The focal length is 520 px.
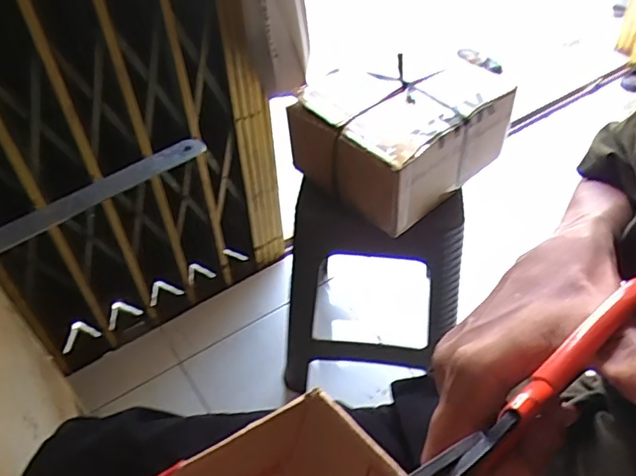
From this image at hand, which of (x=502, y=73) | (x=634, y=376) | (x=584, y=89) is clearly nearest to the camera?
(x=634, y=376)

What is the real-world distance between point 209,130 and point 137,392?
0.58m

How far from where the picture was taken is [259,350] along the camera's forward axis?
1251 mm

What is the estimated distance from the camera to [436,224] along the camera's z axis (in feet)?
2.69

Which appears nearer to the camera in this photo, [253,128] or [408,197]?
[408,197]

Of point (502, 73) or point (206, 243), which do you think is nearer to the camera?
point (206, 243)

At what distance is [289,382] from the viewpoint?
3.520ft

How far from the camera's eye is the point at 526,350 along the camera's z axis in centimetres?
20.9

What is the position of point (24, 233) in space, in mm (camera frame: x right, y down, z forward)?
(-223, -4, 397)

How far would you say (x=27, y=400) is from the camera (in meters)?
0.65

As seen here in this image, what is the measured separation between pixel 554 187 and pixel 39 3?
1.90m

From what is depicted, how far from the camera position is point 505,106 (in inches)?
31.96

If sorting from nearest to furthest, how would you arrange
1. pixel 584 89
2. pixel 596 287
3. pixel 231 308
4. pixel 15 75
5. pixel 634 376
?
1. pixel 634 376
2. pixel 596 287
3. pixel 15 75
4. pixel 231 308
5. pixel 584 89

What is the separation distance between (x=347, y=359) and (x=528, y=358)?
2.823 ft

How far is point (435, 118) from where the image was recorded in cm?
76.5

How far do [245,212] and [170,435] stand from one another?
2.905 ft

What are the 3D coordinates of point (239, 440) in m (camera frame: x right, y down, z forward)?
(-0.037, 0.094, 0.243)

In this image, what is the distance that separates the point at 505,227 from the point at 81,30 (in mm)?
1714

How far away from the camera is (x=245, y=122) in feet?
3.58

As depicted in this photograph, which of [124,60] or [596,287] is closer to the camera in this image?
[596,287]

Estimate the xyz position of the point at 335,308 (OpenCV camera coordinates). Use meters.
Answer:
(0.048, 0.194, 1.444)

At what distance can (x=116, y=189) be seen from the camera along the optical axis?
1.365 ft

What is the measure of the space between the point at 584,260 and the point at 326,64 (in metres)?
0.97
